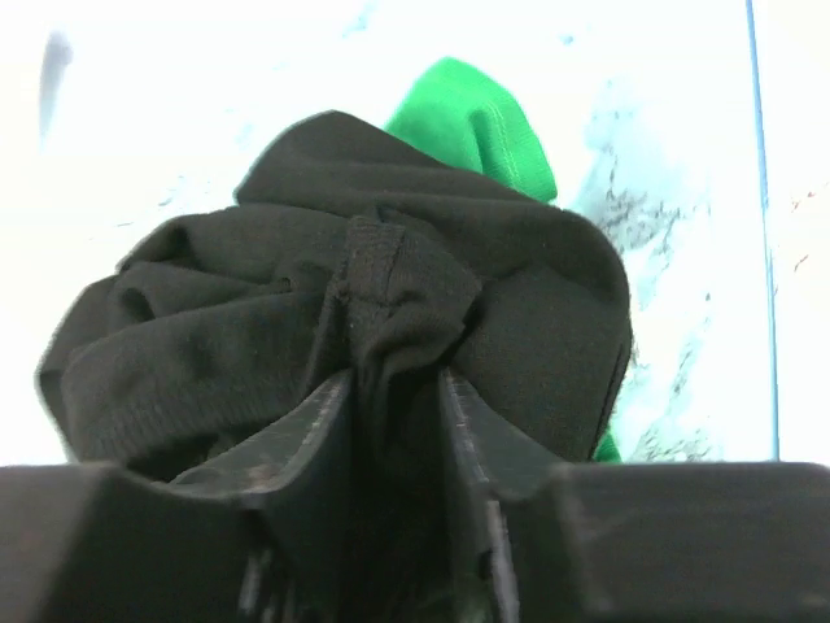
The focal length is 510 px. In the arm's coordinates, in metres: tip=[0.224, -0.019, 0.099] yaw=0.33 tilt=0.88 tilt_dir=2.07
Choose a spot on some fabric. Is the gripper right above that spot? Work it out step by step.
Fabric: pixel (391, 278)
Where the gripper would land: (397, 381)
Gap right in the image: about 0.004 m
Gap up in the image: about 0.028 m
Image right, in the arm's axes = (cos(yaw), sin(yaw)) = (cos(0.33), sin(0.33)) = (0.946, 0.324)
Image up, in the arm's axes = (-sin(yaw), cos(yaw)) = (-0.324, 0.946)
Move = gap right * image right + gap up * image up = 0.004 * (0.946, 0.324) + 0.028 * (-0.324, 0.946) = (-0.005, 0.028) m
Target = tip + move = (0.224, -0.019) + (-0.005, 0.028) = (0.219, 0.009) m
Length of the move = sqrt((-0.005)^2 + 0.028^2) = 0.028 m
Lined up (within 0.02 m)? 0.028 >= 0.02, so no
